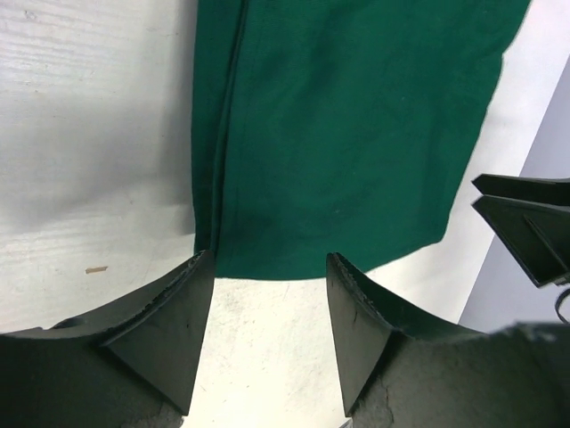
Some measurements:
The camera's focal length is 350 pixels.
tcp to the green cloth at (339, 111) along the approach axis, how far about 9.7 cm
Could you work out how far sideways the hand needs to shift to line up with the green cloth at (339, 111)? 3.7 cm right
